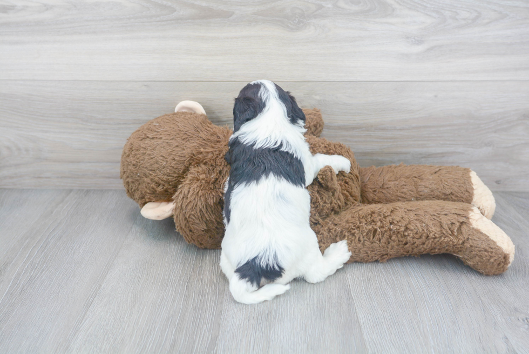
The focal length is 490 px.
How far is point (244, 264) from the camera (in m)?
0.58
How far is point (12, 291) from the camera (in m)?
0.65
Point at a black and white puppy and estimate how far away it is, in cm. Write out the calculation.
Position in the image: (272, 198)
Edge pixels: (269, 81), (275, 295)
Size in pixels = sqrt((275 - 269)^2 + (295 - 81)^2) = 214 px
Physical size ≈ 27.0 cm
Depth = focal length * physical size / size in pixels = 490 * 27.0 / 214 = 61.8 cm
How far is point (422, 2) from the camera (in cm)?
73.4
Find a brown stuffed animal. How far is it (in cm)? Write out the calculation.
Position in the image: (336, 201)
Edge pixels: (123, 158), (509, 239)
Size in pixels = sqrt((509 - 123)^2 + (239 - 158)^2) = 394 px
Physical size ≈ 56.1 cm
Depth = focal length * physical size / size in pixels = 490 * 56.1 / 394 = 69.8 cm
